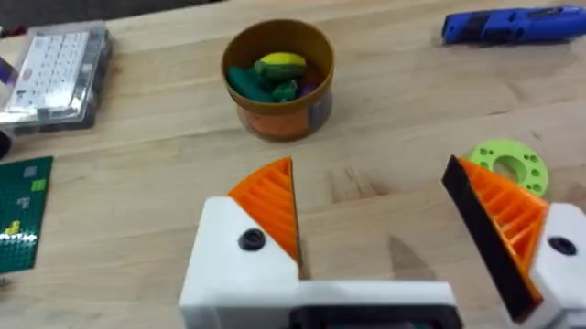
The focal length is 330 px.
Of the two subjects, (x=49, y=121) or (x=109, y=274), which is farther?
(x=49, y=121)

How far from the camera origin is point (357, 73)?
45.8 cm

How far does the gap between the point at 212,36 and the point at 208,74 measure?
60mm

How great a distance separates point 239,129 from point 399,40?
262 mm

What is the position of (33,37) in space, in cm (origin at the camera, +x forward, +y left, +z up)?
(46.0, 35.5, 18.0)

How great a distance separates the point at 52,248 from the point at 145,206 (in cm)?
10.5

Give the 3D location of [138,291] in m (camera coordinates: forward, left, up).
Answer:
(0.339, 0.154, -0.126)

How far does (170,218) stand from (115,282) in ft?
0.273

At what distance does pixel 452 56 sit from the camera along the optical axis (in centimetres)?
46.1

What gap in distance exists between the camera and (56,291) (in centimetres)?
34.4

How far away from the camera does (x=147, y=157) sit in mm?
422

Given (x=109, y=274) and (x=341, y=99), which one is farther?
(x=341, y=99)

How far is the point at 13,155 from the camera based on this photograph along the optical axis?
16.73 inches

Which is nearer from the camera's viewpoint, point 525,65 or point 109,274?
point 109,274

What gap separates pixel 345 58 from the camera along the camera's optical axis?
18.45 inches

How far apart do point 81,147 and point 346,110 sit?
1.140 feet

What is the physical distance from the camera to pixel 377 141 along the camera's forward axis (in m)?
0.410

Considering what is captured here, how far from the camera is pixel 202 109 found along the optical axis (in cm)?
45.0

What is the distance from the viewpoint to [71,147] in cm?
43.2

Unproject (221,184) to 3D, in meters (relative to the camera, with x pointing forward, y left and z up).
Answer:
(0.400, 0.083, -0.020)

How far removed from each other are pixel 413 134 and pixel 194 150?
0.274 metres
